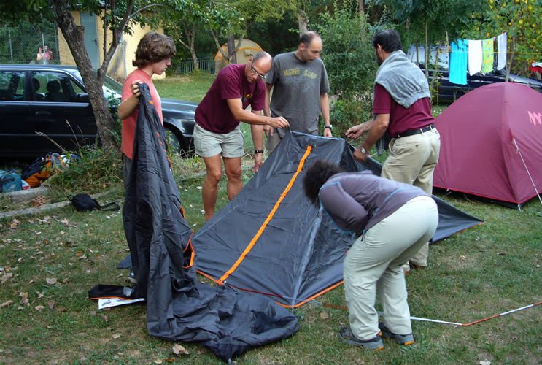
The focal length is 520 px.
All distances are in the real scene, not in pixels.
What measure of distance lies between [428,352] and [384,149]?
5.81 ft

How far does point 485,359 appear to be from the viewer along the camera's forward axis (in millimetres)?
3168

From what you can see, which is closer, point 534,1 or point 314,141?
point 314,141

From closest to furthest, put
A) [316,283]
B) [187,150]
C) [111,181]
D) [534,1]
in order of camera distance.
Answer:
[316,283], [111,181], [187,150], [534,1]

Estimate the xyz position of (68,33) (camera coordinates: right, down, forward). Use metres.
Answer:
(-2.50, -1.83, 6.48)

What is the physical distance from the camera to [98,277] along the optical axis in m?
4.29

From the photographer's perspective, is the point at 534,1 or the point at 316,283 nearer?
the point at 316,283

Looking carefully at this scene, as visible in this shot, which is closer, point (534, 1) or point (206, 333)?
point (206, 333)

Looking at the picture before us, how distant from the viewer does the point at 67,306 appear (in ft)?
12.4

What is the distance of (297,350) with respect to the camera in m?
3.25

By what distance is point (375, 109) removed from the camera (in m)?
3.95

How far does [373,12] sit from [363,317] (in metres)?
21.6

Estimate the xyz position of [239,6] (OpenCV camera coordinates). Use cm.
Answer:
(-117, -656, 1964)

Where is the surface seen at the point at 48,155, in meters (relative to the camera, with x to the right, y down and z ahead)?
(-3.00, -0.36, 7.08)

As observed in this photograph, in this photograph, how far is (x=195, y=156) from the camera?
7.66 m

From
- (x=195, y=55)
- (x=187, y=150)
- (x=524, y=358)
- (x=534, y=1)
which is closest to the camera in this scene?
(x=524, y=358)

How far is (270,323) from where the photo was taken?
3.38 meters

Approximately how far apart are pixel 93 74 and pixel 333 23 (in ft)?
14.0

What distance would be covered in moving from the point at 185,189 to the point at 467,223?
347cm

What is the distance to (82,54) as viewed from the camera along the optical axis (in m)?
6.60

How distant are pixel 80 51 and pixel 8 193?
1953 mm

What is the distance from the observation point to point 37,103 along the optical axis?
788cm

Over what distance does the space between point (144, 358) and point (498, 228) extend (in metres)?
3.78
